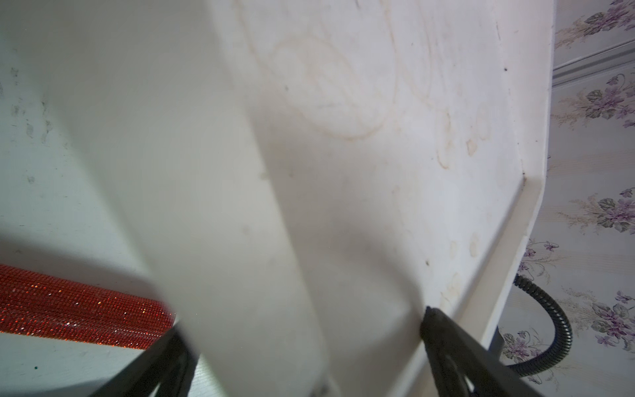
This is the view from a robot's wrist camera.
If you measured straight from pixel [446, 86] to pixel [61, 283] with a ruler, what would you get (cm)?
31.0 centimeters
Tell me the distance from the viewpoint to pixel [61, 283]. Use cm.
18.3 centimeters
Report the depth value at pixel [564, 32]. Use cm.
46.7 centimeters
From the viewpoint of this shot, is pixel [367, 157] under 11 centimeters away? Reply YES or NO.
YES
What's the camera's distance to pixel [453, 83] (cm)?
12.0 centimeters
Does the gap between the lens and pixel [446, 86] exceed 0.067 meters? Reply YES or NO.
YES
